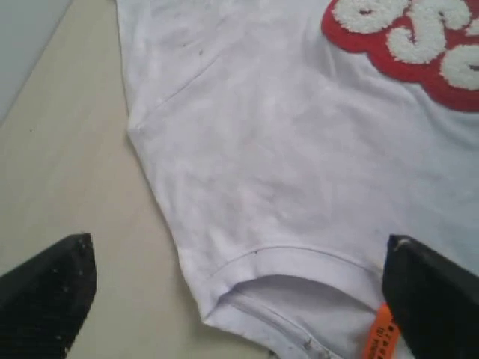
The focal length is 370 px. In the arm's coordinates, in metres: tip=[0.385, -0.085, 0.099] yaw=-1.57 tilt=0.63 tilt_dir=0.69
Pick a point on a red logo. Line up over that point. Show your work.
Red logo: at (423, 41)
Where the gripper would land: (323, 234)
Gap right in the image ≈ 0.060 m
Gap up in the image ≈ 0.115 m
Image right, in the arm's axes = (cos(yaw), sin(yaw)) = (cos(-1.57), sin(-1.57)) = (0.001, -1.000)
Image up, in the arm's axes = (-sin(yaw), cos(yaw)) = (1.000, 0.001)
Move = gap right × image right + gap up × image up = 0.060 × (0.001, -1.000) + 0.115 × (1.000, 0.001) = (0.115, -0.060) m
Target = tip + move = (0.385, -0.085) + (0.115, -0.060) = (0.500, -0.145) m
Length of the move = √(0.115² + (-0.060)²) = 0.130 m
Lined up already (within 0.02 m)? 0.130 ≥ 0.02, so no
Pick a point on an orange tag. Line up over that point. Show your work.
Orange tag: at (383, 336)
Where the gripper would land: (323, 234)
Gap right in the image ≈ 0.034 m
Gap up in the image ≈ -0.050 m
Image right, in the arm's axes = (cos(yaw), sin(yaw)) = (cos(-1.57), sin(-1.57)) = (0.001, -1.000)
Image up, in the arm's axes = (-sin(yaw), cos(yaw)) = (1.000, 0.001)
Move = gap right × image right + gap up × image up = 0.034 × (0.001, -1.000) + (-0.050) × (1.000, 0.001) = (-0.050, -0.034) m
Target = tip + move = (0.385, -0.085) + (-0.050, -0.034) = (0.335, -0.119) m
Length of the move = √((-0.050)² + (-0.034)²) = 0.060 m
Lined up already (within 0.02 m)? 0.060 ≥ 0.02, so no
